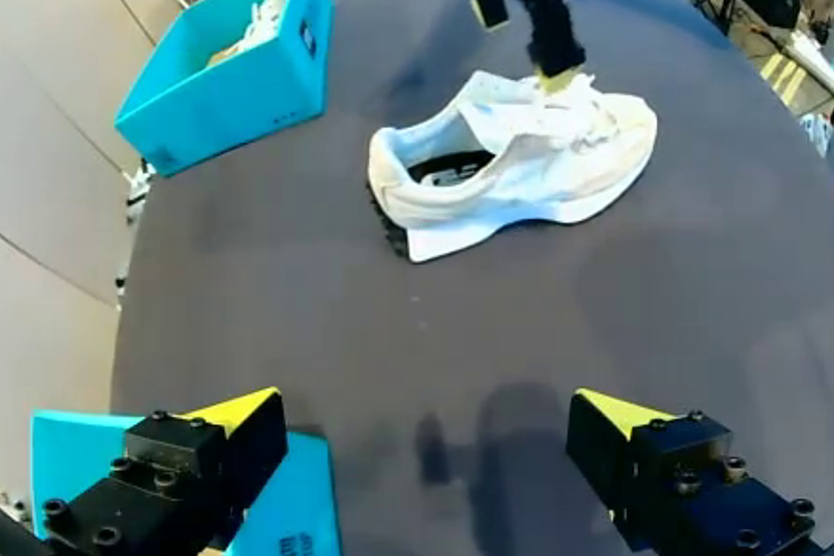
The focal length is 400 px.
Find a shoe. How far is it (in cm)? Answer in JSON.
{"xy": [513, 153], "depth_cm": 29.4}
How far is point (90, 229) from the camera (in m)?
1.323
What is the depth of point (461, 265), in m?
0.369
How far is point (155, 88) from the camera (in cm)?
53.6
